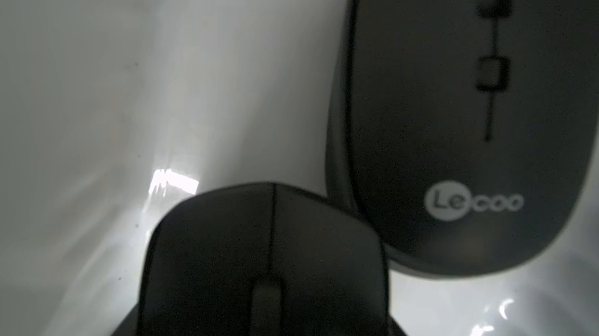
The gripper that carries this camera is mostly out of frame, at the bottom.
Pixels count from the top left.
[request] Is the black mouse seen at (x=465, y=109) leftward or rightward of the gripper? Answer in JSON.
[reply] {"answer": "right"}
